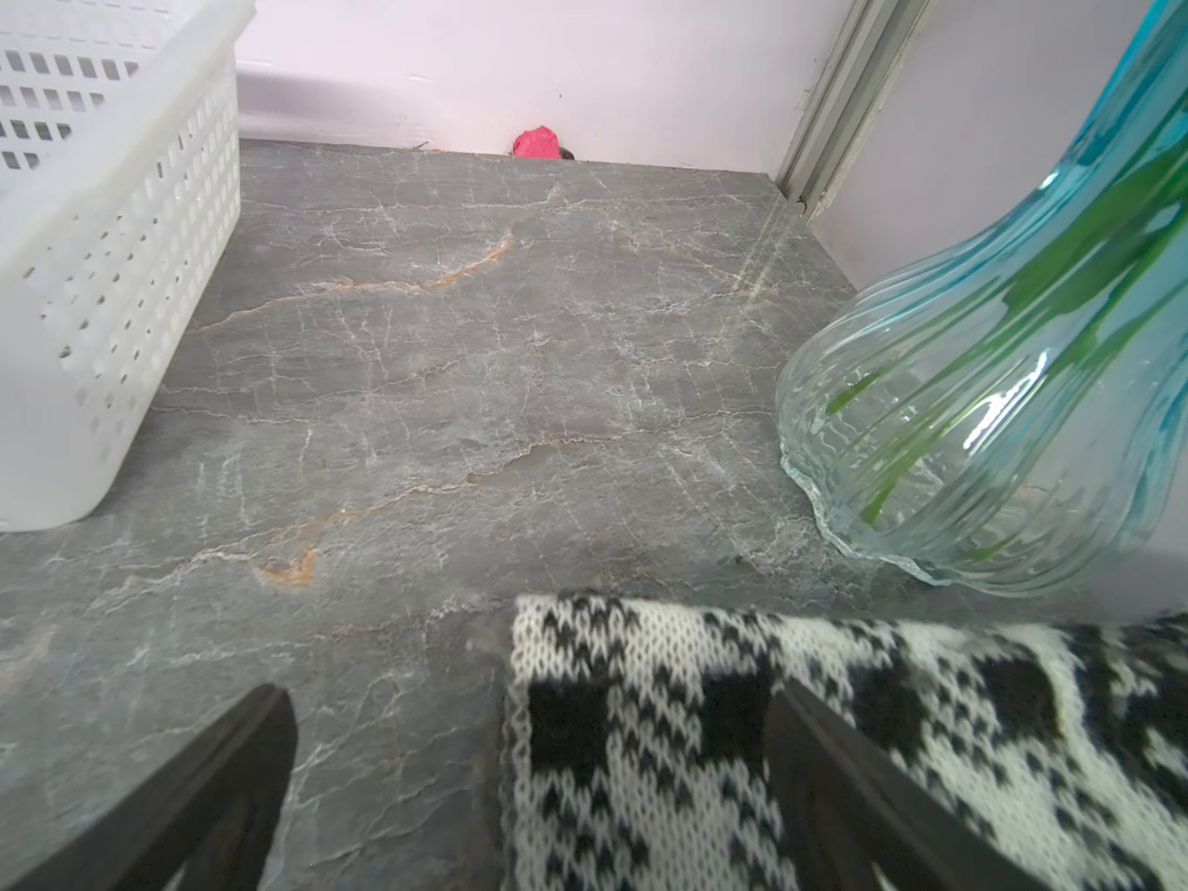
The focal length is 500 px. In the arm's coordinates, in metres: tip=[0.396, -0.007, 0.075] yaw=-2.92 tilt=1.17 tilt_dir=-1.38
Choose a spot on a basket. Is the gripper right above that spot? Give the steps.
Basket: at (24, 146)
Spot straight below the gripper: (517, 742)
Error right in the image ≈ -0.263 m
Error up in the image ≈ 0.250 m
Image right, in the arm's axes = (cos(yaw), sin(yaw)) = (cos(-2.92), sin(-2.92)) = (-0.976, -0.220)
Image up, in the arm's axes = (-sin(yaw), cos(yaw)) = (0.220, -0.976)
Move = error right * image right + error up * image up = -0.263 * (-0.976, -0.220) + 0.250 * (0.220, -0.976) = (0.312, -0.186) m
New position = tip + move = (0.396, -0.007) + (0.312, -0.186) = (0.708, -0.193) m
Distance to move = sqrt(0.312^2 + (-0.186)^2) = 0.363 m
Lined up (within 0.02 m)? 0.363 >= 0.02, so no
